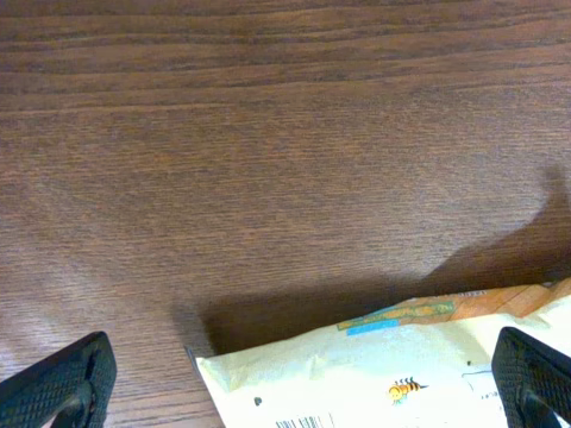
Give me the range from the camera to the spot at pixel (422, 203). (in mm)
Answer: 164 mm
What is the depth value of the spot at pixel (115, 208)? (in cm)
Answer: 16.4 cm
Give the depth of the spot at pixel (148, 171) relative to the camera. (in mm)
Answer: 159 mm
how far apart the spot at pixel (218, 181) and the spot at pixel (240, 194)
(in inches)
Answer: 0.4 in
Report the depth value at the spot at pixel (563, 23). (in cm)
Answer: 14.2 cm
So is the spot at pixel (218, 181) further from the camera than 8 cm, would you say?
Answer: yes
